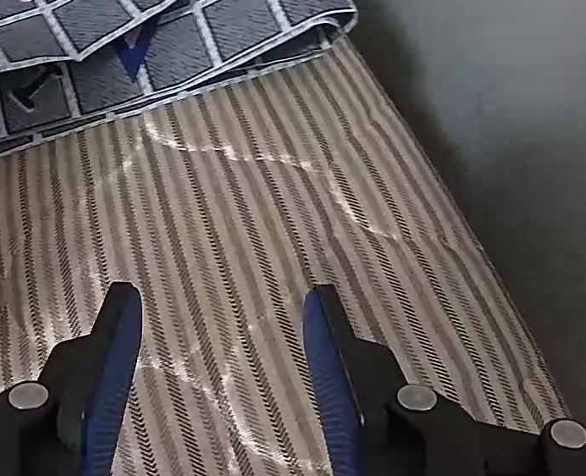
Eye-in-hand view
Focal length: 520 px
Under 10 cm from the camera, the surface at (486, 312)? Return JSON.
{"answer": false}
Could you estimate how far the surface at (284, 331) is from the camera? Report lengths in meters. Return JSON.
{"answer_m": 0.201}
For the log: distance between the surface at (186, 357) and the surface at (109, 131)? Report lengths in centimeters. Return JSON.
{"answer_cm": 12.2}
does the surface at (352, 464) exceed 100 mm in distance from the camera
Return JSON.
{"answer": false}
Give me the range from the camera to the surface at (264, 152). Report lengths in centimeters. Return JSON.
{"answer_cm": 24.4}
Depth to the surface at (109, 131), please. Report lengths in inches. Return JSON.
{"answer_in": 9.6}
